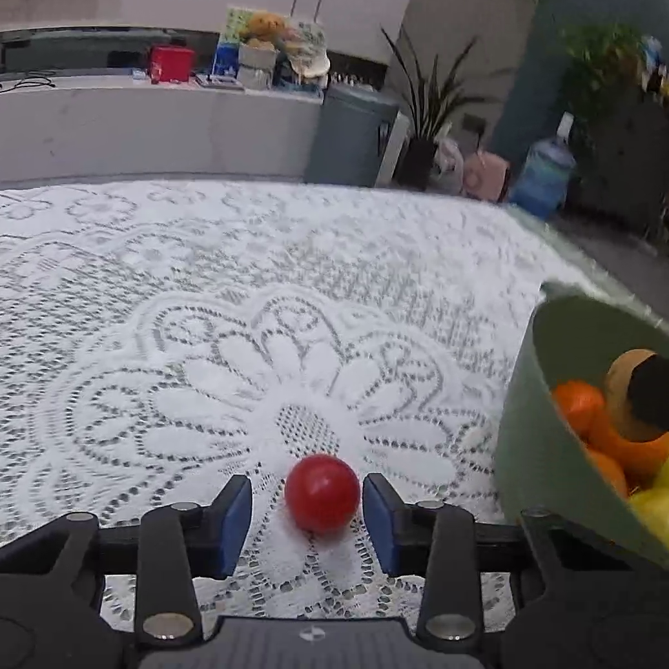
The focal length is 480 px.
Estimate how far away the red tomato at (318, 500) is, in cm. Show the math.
Real size ~ 3.3 cm
Edges: (303, 532), (339, 459)
Size in pixels = sqrt((339 - 303)**2 + (532 - 459)**2) = 81 px
Depth = focal length * real size / size in pixels = 480 * 3.3 / 81 = 19.6 cm
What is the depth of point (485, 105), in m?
2.12
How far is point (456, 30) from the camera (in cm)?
171.6
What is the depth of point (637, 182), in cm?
246.7
